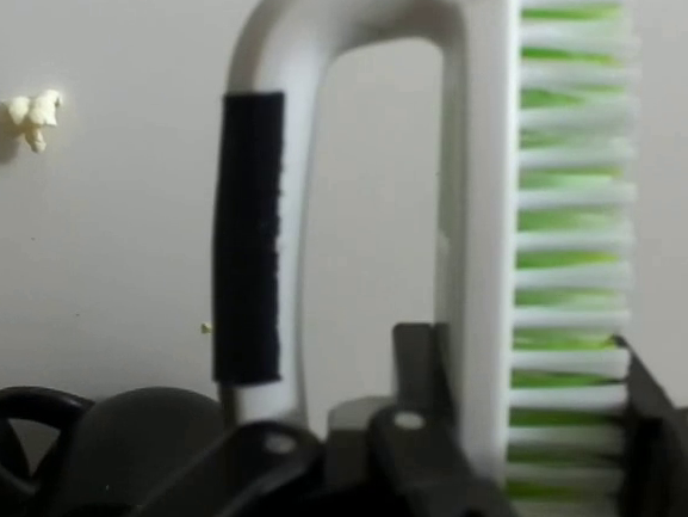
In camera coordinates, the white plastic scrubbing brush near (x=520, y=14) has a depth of 13.2 cm.
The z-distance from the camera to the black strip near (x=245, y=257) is 13.7 cm.
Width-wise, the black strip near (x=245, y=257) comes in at 1.0 cm.
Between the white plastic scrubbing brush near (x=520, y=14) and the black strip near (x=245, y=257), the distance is 5.6 cm.
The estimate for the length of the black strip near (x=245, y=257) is 4.5 cm.
